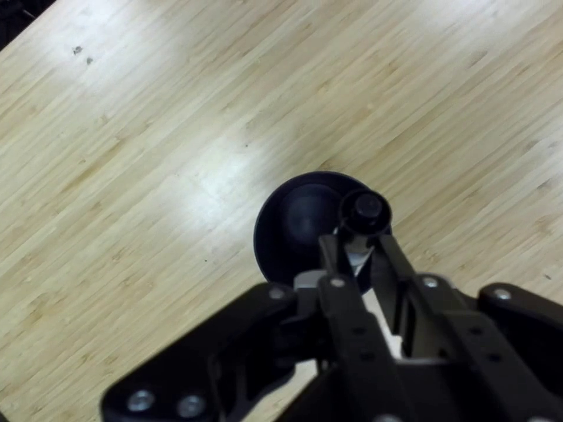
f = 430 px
**Question:** How far does the camera sit from the spot at pixel (542, 108) (millimeters)? Answer in JSON.
**Answer:** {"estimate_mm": 376}

**Question:** depth from camera for the spot at pixel (464, 228)
Use millimeters. Answer in JSON.
**Answer:** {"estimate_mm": 389}

**Question:** What's the camera-distance offset of the spot at pixel (444, 153) beyond the spot at pixel (277, 338) (millimeters)? Answer in JSON.
**Answer:** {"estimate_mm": 264}

**Question:** Determine whether the spot at pixel (65, 102) is positioned farther from the camera than the spot at pixel (266, 312). Answer in JSON.
**Answer:** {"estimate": true}

**Question:** Tell me the distance from the camera to the spot at pixel (175, 232). Use millimeters. Answer in JSON.
**Answer:** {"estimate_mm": 395}

